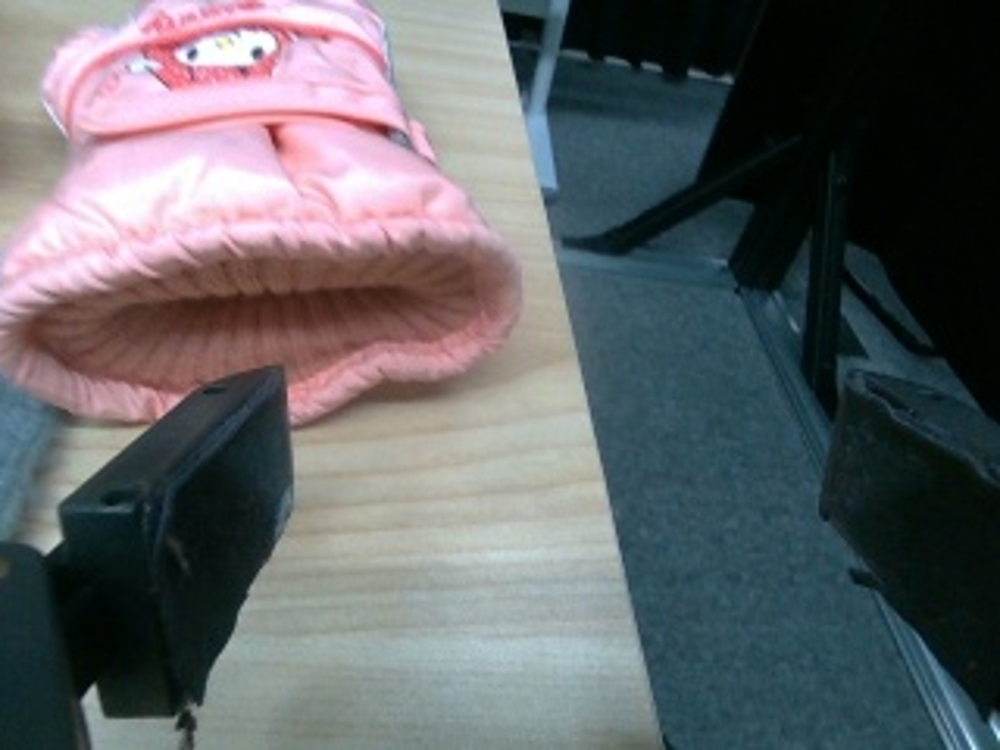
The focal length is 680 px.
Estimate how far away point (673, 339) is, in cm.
117.8
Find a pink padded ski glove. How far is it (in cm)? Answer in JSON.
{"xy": [257, 235], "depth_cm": 11.0}
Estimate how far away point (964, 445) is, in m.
0.071
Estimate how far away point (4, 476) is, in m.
0.126
